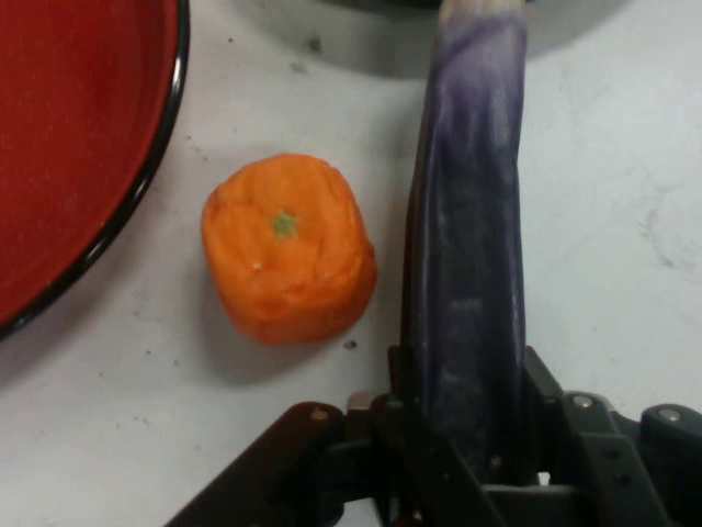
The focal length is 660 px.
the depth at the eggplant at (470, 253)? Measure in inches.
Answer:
7.0 in
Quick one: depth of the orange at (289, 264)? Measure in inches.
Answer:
7.8 in
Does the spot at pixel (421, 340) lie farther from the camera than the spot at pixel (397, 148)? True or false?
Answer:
false
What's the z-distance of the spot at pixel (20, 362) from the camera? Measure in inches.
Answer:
9.7 in
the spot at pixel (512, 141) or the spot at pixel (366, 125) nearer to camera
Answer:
the spot at pixel (512, 141)
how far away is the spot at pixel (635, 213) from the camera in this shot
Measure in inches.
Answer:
9.6 in
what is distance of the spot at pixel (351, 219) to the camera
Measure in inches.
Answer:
8.0 in
